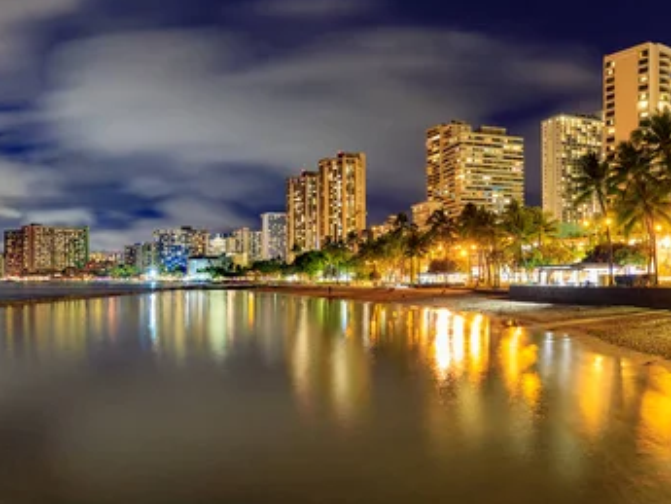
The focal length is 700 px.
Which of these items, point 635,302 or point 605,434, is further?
point 635,302

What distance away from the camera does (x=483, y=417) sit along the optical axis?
50.1 feet

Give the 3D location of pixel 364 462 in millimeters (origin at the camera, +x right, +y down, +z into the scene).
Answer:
(471, 3530, 11848)

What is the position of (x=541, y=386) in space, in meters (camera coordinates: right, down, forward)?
(5.40, 3.55, 19.09)

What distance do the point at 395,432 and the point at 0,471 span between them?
731 centimetres

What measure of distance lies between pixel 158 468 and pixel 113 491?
4.15ft

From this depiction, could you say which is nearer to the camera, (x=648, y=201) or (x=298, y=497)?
(x=298, y=497)

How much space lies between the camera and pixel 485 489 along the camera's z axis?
10370mm

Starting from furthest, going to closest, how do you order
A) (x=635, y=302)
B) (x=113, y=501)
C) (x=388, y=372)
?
(x=635, y=302) → (x=388, y=372) → (x=113, y=501)

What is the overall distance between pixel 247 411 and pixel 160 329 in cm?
2793

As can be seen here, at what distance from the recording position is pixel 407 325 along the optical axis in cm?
4246

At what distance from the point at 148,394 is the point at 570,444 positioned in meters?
11.2

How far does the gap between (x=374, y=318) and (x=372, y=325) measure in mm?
7767

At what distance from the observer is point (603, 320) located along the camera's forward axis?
37802mm

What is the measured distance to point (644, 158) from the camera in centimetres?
5309

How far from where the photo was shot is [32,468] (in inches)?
454

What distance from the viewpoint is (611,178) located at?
55559 millimetres

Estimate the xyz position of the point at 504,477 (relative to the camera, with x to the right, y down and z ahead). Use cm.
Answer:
(254, 342, 1090)

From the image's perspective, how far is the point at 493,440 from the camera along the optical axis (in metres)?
13.2

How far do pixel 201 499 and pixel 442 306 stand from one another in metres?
54.3

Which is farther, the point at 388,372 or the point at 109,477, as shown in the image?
the point at 388,372

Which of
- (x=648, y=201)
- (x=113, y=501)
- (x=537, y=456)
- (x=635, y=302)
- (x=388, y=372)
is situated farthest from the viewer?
(x=648, y=201)

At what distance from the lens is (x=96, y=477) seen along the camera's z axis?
36.0 feet
